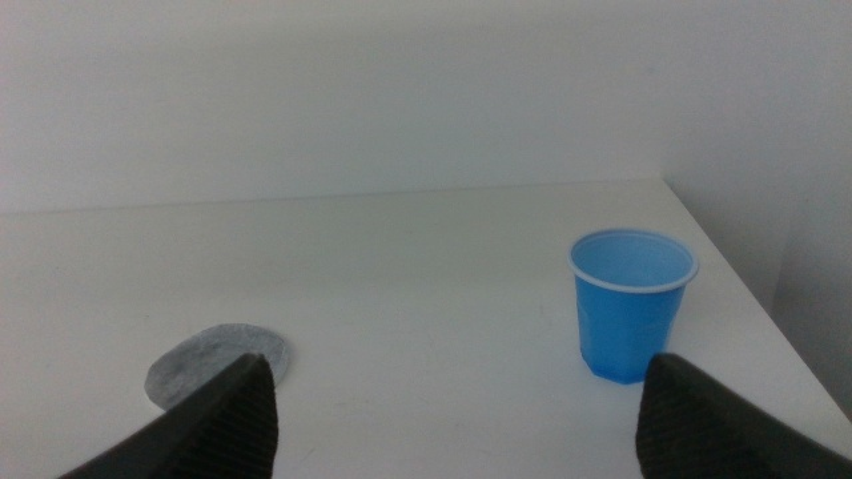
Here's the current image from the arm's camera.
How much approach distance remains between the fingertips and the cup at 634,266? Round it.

24 centimeters.

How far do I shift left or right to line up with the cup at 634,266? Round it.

12 centimeters right.

